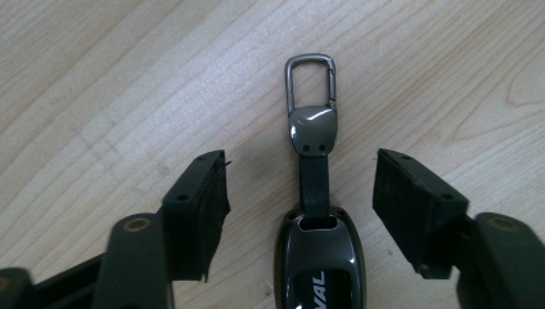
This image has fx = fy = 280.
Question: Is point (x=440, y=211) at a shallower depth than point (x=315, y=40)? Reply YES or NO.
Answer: YES

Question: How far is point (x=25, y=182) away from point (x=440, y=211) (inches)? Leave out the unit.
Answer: 6.8

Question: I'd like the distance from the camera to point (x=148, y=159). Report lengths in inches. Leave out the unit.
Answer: 5.2

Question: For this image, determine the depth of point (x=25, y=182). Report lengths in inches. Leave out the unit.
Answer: 5.3

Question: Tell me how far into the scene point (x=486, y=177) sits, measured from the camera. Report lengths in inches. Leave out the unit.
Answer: 5.2

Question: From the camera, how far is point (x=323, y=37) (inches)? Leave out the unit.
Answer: 4.8

